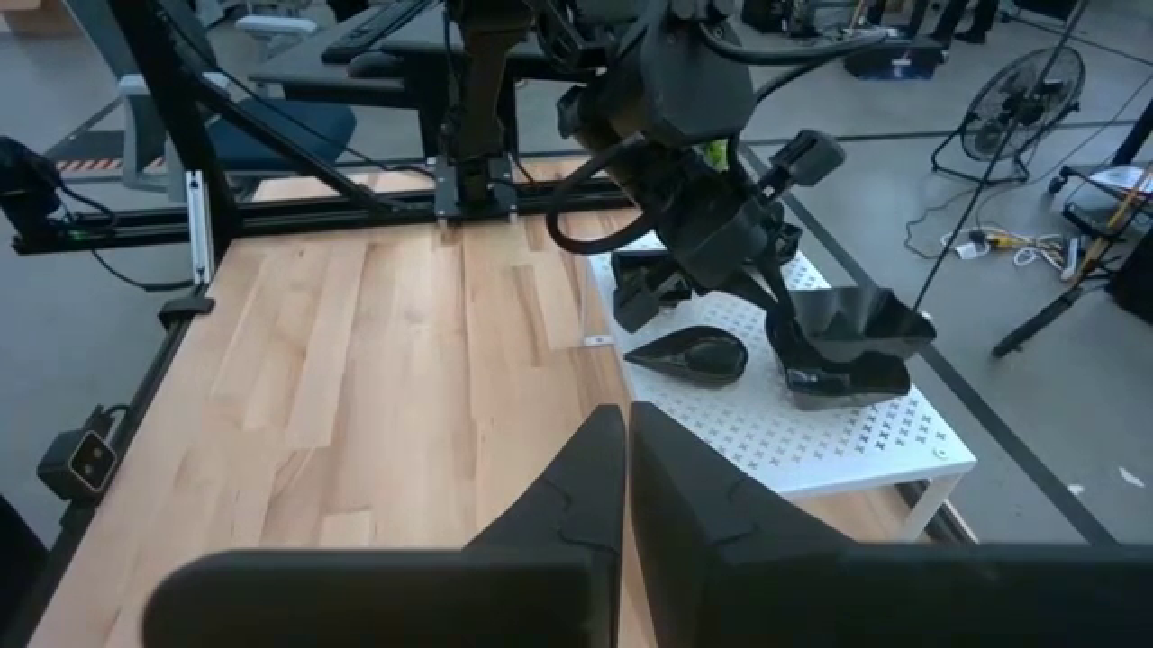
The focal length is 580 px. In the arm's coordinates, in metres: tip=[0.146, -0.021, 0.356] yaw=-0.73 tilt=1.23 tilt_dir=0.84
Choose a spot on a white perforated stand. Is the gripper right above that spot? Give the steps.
White perforated stand: pixel (835, 450)
Going straight down, the gripper lands: below the picture
Offset right in the picture ~ 0.174 m
Offset up in the picture ~ 0.184 m
Picture right, in the arm's axes = (cos(yaw), sin(yaw)) = (cos(-0.73), sin(-0.73)) = (0.745, -0.667)
Picture up, in the arm's axes = (-sin(yaw), cos(yaw)) = (0.667, 0.745)
Move = offset right * picture right + offset up * picture up = 0.174 * (0.745, -0.667) + 0.184 * (0.667, 0.745) = (0.252, 0.021) m
New position = tip + move = (0.146, -0.021) + (0.252, 0.021) = (0.398, 0.000) m
Distance to move = sqrt(0.252**2 + 0.021**2) = 0.253 m
Lined up (within 0.02 m)? 0.253 >= 0.02, so no
